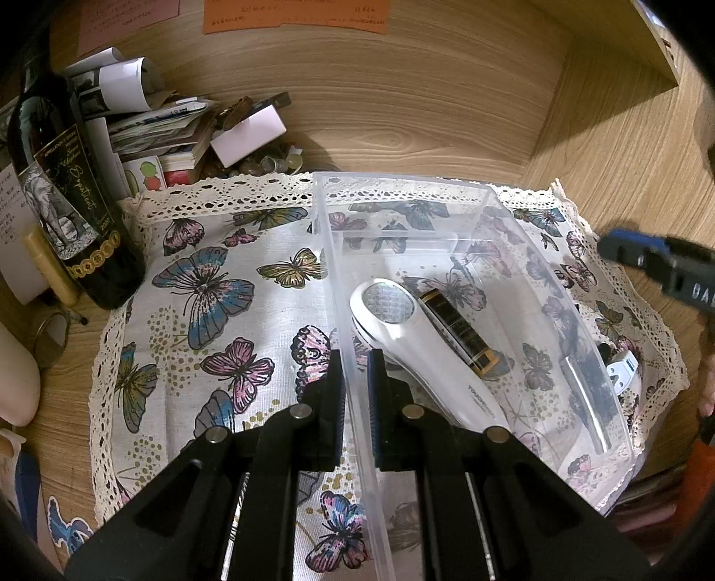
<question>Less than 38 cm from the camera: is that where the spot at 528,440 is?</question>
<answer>yes</answer>
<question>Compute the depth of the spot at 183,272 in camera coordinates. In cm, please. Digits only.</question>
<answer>19.8</answer>
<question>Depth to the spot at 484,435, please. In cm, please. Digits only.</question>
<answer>6.6</answer>
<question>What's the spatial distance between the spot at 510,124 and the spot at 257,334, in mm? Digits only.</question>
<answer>470</answer>
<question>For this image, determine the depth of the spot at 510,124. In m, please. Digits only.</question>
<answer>0.341</answer>
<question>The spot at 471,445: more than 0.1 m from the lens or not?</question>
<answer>no</answer>
